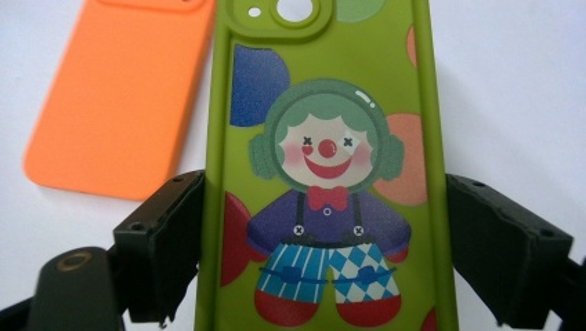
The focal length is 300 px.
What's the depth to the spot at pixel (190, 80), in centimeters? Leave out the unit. 16.2
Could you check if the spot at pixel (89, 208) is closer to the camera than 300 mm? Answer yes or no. yes
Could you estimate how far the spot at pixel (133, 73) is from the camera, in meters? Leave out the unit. 0.164
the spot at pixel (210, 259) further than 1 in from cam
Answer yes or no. yes
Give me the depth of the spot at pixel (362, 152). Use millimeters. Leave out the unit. 84
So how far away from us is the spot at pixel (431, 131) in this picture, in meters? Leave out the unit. 0.083
